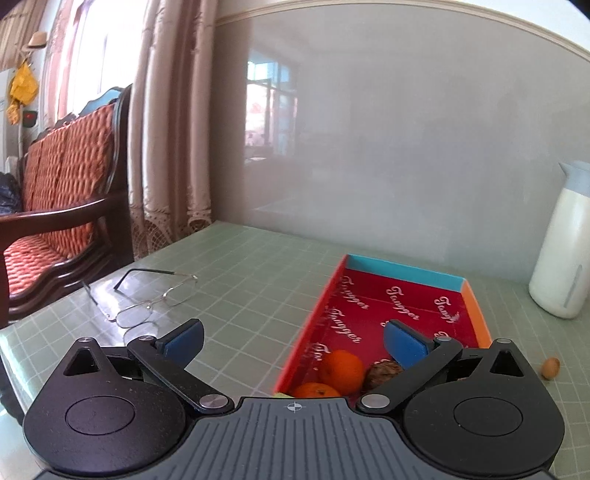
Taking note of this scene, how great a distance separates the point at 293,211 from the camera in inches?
23.88

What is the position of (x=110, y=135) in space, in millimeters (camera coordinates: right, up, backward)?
(-520, 336, -596)

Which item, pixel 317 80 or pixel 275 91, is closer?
pixel 317 80

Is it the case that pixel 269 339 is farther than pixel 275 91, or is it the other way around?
pixel 275 91

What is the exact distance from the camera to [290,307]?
33.8cm

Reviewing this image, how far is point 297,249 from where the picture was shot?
506 millimetres

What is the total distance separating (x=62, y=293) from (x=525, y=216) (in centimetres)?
106.2

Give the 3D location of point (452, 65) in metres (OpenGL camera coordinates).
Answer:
(0.295, 0.356, -0.363)

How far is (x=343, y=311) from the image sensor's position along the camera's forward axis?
33.1 cm

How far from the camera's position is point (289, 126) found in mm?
545

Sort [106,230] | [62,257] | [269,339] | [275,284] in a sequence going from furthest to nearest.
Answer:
[62,257] > [106,230] > [275,284] > [269,339]

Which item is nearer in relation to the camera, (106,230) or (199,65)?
(199,65)

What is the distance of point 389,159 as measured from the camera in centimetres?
48.5

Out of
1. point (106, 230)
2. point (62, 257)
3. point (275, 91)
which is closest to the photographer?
point (275, 91)

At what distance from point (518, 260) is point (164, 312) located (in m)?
0.621

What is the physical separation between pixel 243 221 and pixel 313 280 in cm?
33.0

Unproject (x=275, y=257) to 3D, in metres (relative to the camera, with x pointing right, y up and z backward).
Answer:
(-0.033, -0.004, -0.467)

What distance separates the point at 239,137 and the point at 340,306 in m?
0.468

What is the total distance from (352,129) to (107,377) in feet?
1.784

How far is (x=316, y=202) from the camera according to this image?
0.578 meters

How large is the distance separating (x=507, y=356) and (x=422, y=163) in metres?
0.468

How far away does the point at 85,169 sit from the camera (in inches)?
25.35

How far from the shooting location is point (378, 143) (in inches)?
19.04
